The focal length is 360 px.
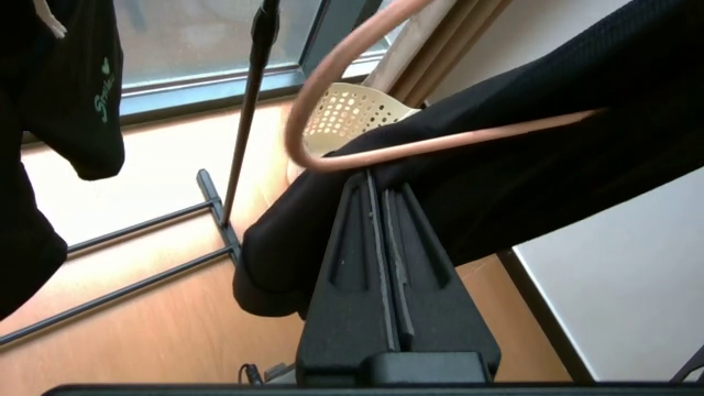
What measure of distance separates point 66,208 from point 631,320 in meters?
1.794

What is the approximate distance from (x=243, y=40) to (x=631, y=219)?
4.596ft

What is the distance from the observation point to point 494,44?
127.1 cm

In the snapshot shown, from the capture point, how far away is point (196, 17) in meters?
1.107

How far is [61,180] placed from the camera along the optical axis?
1.048 metres

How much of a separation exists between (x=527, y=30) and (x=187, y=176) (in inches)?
48.14

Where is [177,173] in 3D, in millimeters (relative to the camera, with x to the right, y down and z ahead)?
(-564, -80, 1187)

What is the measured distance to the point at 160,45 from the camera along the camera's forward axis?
3.772 feet

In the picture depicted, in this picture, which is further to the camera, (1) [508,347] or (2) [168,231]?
(1) [508,347]

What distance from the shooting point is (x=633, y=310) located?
1.145m

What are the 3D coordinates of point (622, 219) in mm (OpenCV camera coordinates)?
(854, 69, 1093)

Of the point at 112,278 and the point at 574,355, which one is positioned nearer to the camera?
the point at 112,278

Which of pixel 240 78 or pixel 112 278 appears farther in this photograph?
pixel 240 78

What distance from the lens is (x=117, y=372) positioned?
2.973 feet

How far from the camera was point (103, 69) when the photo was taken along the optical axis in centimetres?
53.0

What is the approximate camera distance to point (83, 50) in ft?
1.439

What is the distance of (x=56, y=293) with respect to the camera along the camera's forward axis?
930mm

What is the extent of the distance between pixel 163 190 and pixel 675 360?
169.5 centimetres

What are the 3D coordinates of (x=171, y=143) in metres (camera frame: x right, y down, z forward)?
(-0.606, -0.186, 1.227)

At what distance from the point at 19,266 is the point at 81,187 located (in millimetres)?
809

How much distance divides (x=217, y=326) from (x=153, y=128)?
708 millimetres
